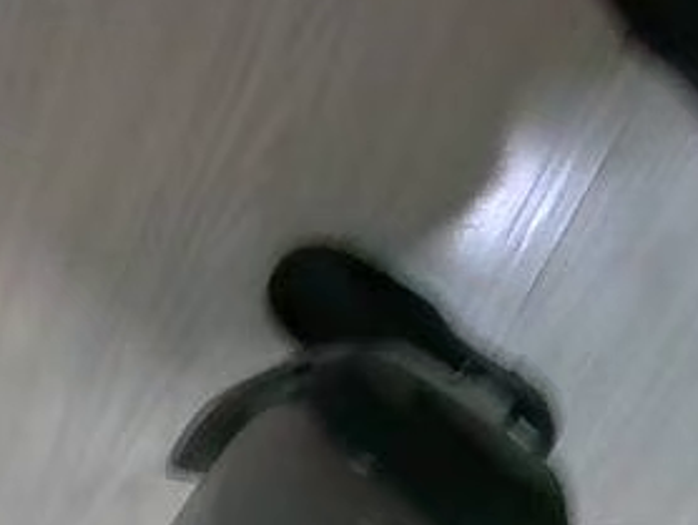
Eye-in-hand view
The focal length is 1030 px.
depth from camera for the point at (182, 244)
[metres] Leave out the unit.
0.58
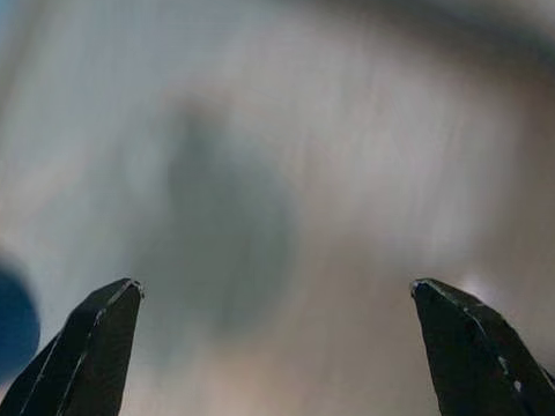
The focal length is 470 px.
depth from camera for the floor @ (334, 169)
[metres] Leave out the unit.
0.55
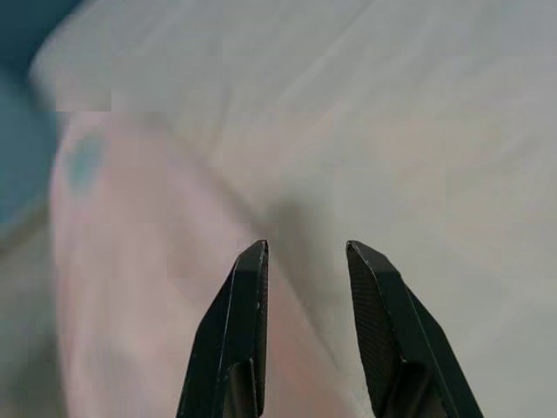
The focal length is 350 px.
depth from camera for the point at (466, 129)
[metres] Leave out the unit.
0.24
